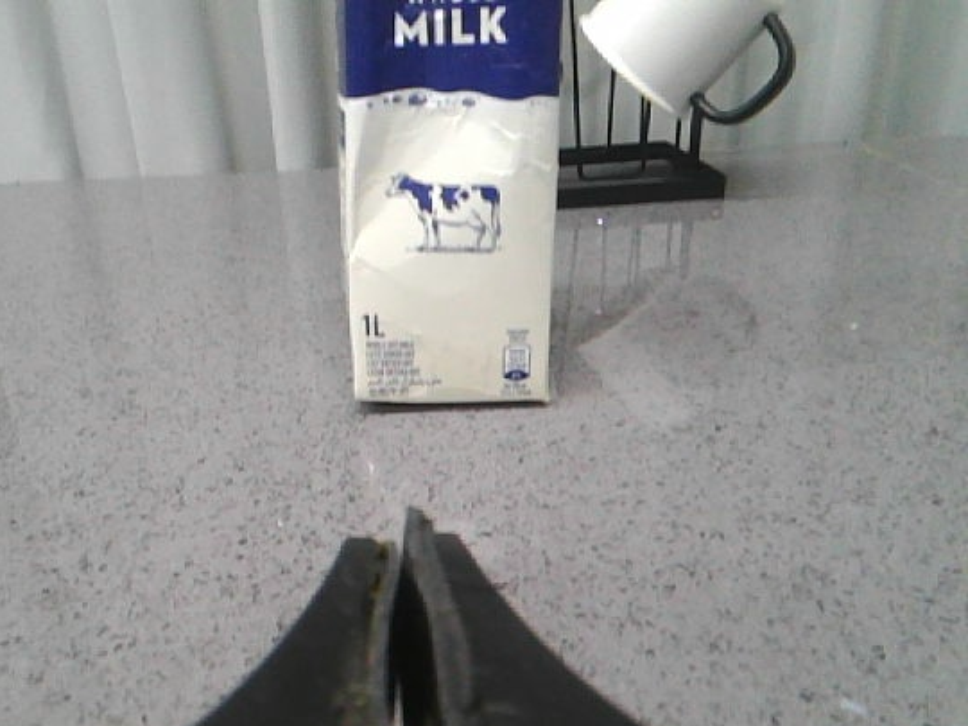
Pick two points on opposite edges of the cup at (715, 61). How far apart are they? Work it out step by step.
Actual size ≈ 10.6 cm
Edges: (608, 61), (795, 61)
Size in pixels = 795 − 608 = 187 px
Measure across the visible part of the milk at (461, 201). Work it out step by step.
Actual size ≈ 7.2 cm
Edges: (341, 201), (554, 201)
Size in pixels = 554 − 341 = 213 px
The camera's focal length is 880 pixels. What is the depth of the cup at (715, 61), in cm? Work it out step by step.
Depth = focal length × actual size ÷ size in pixels = 880 × 10.6 ÷ 187 = 49.9 cm
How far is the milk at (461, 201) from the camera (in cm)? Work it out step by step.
Depth = focal length × actual size ÷ size in pixels = 880 × 7.2 ÷ 213 = 29.7 cm
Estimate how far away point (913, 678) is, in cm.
20.1
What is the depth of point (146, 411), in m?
0.348
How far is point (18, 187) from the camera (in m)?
0.743
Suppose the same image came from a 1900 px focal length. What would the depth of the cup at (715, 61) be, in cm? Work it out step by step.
Depth = focal length × actual size ÷ size in pixels = 1900 × 10.6 ÷ 187 = 107.7 cm
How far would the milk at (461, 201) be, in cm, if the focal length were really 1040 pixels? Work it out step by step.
Depth = focal length × actual size ÷ size in pixels = 1040 × 7.2 ÷ 213 = 35.2 cm
